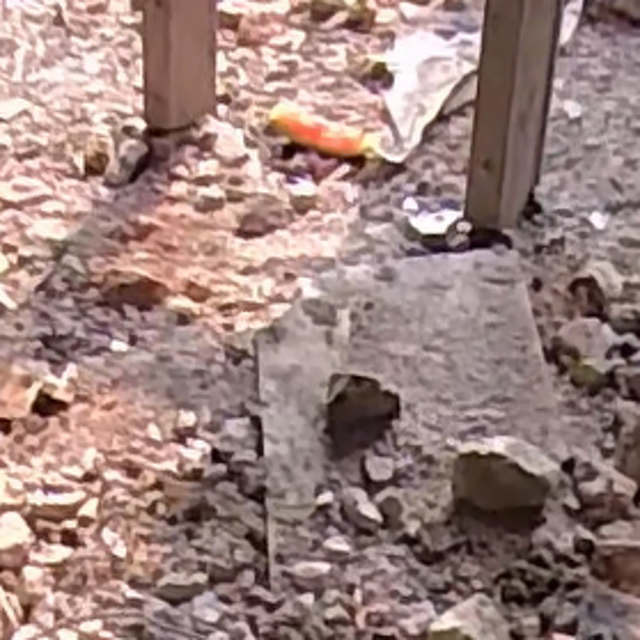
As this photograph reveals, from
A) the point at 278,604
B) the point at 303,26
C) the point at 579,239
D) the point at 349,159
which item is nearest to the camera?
the point at 278,604

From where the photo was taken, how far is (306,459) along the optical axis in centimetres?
89.2

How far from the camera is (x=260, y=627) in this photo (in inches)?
31.85

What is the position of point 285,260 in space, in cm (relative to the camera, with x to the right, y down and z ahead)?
(-2.8, -4.8, 105.3)

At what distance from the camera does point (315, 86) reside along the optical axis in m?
1.241

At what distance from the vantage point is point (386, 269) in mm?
1015

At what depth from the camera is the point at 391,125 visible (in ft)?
3.775

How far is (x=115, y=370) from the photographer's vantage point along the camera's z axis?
95.6 cm

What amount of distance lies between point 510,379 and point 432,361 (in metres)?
0.058

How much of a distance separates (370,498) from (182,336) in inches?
8.04

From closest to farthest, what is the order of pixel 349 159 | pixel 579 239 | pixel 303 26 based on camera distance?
pixel 579 239, pixel 349 159, pixel 303 26

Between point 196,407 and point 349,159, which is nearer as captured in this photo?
point 196,407

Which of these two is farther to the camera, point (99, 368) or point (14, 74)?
point (14, 74)

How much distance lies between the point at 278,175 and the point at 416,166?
0.123 metres

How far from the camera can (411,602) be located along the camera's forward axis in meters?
0.811

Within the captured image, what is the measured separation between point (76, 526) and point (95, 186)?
401mm

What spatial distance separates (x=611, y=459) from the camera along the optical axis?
0.871m

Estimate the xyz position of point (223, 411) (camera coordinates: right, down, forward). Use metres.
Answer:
(-0.068, 0.065, 0.909)

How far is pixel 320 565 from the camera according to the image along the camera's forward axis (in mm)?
832

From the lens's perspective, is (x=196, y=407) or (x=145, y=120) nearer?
(x=196, y=407)

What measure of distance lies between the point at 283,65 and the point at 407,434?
488 millimetres

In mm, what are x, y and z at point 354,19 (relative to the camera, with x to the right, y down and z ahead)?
(33, -289, 1264)

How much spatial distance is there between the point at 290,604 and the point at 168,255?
0.372 metres
